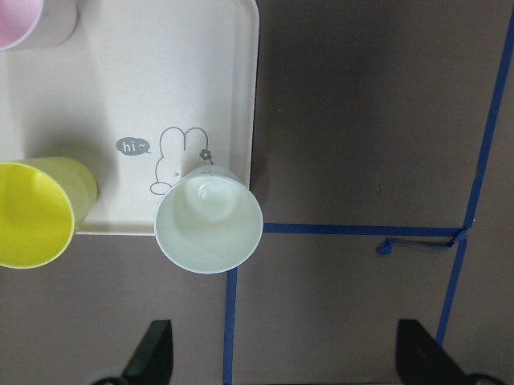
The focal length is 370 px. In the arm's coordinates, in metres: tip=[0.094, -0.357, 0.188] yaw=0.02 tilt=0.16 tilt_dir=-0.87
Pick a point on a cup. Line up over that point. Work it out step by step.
Cup: at (210, 216)
Going straight down, the gripper lands at: (260, 234)
Error right in the picture ≈ -0.039 m
Error up in the picture ≈ -0.009 m (as if seen from straight overhead; perspective puts the point's pixel above the landing spot)
Picture right, in the arm's axes = (cos(yaw), sin(yaw)) = (cos(0.02), sin(0.02)) = (1.000, 0.020)
Picture up, in the arm's axes = (-sin(yaw), cos(yaw)) = (-0.020, 1.000)
Move = error right · picture right + error up · picture up = -0.039 · (1.000, 0.020) + (-0.009) · (-0.020, 1.000) = (-0.039, -0.010) m
New position = tip + move = (0.094, -0.357) + (-0.039, -0.010) = (0.055, -0.367) m
Distance to move = √((-0.039)² + (-0.010)²) = 0.040 m
Lined up already (within 0.02 m)? 0.040 ≥ 0.02, so no
